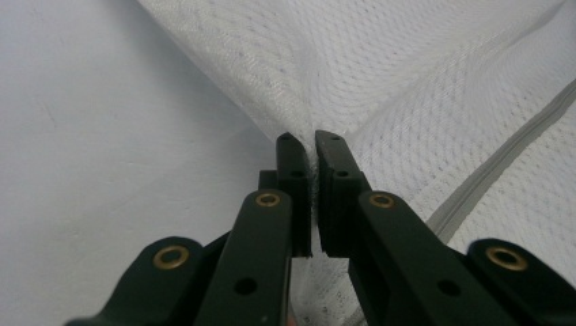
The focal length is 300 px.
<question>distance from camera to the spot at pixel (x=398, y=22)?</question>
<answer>Looks like 7.4 inches.</answer>
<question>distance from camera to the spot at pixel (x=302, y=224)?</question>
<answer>Looks like 3.4 inches.</answer>
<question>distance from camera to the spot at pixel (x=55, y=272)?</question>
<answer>Looks like 3.6 inches.</answer>
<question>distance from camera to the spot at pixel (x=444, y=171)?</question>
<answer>Looks like 5.8 inches.</answer>
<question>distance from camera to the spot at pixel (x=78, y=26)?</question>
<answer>Looks like 4.8 inches.</answer>
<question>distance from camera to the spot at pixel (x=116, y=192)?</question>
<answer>Looks like 4.1 inches.</answer>
